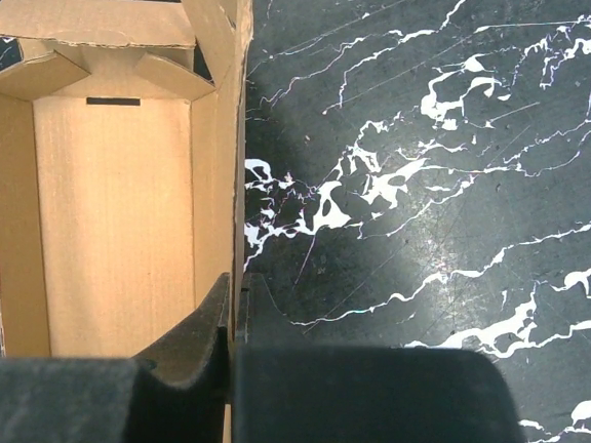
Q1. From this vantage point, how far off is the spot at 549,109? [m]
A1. Approx. 0.25 m

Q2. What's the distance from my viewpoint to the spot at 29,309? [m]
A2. Approx. 0.24 m

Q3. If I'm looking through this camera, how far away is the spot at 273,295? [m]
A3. Approx. 0.27 m

